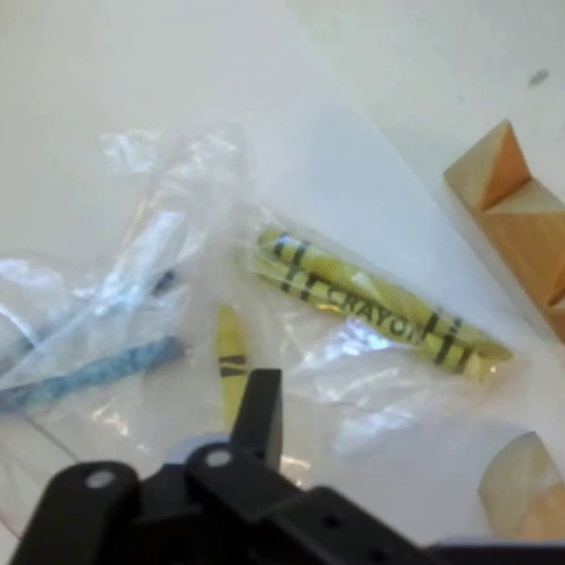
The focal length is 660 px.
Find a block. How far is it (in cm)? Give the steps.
Pixel: (525, 496)
Opposite edges: (486, 514), (562, 482)
Size in the image = √((562 − 486)² + (514 − 482)²) = 82 px
True size ≈ 2.5 cm
Distance = focal length × true size / size in the image = 660 × 2.5 / 82 = 20.1 cm
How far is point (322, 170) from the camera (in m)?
0.20
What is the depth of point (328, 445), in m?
0.22
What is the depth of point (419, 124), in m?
0.20
